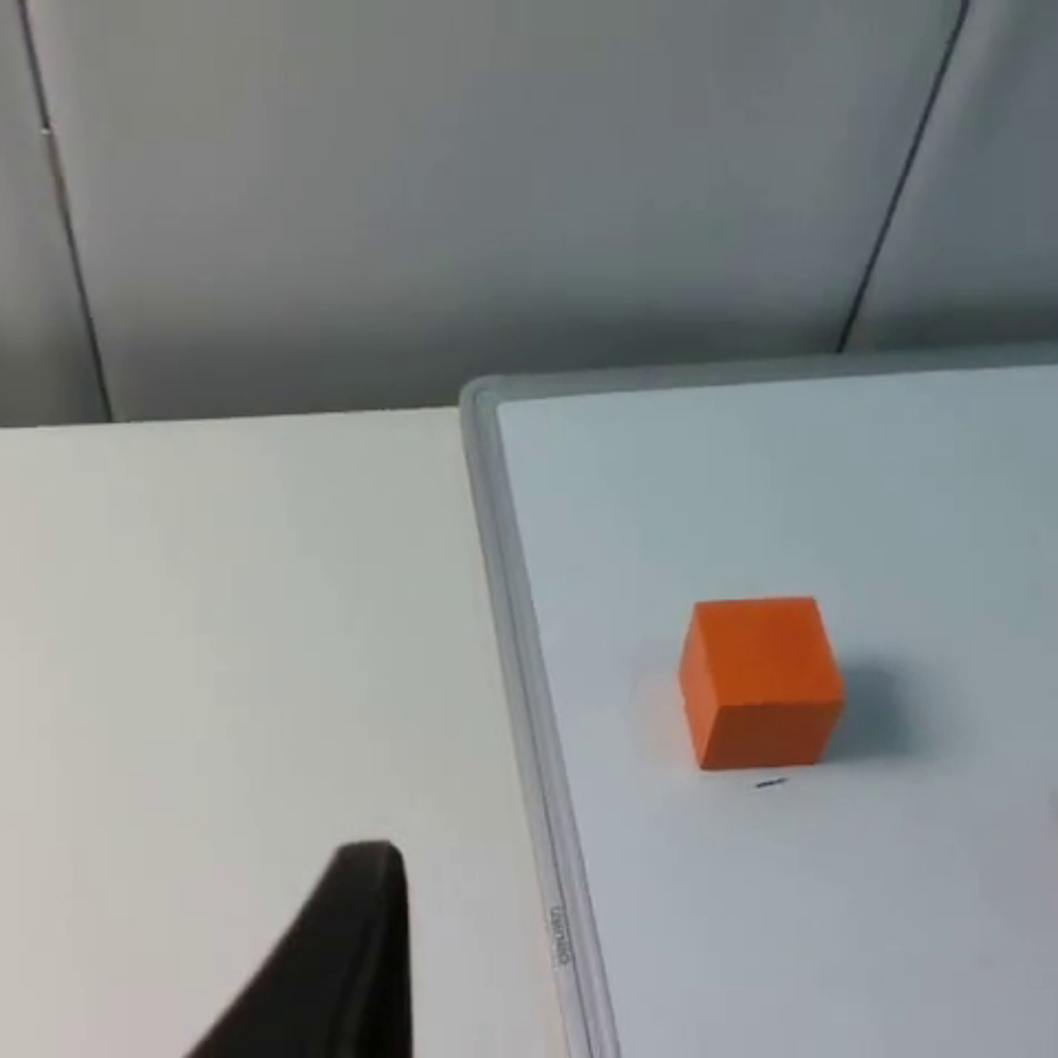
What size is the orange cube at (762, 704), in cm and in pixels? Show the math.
Actual size ≈ 6.8 cm
Endpoints: (756, 601), (766, 766)
Size in pixels = sqrt((766 - 756)^2 + (766 - 601)^2) = 165 px
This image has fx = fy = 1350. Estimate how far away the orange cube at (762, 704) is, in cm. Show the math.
Distance from the camera = focal length * actual size / size in pixels = 1350 * 6.8 / 165 = 55.6 cm
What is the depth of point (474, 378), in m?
0.75
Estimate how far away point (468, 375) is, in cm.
74.9
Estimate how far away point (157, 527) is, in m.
0.64
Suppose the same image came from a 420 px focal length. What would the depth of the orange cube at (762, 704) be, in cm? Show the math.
Distance from the camera = focal length * actual size / size in pixels = 420 * 6.8 / 165 = 17.3 cm
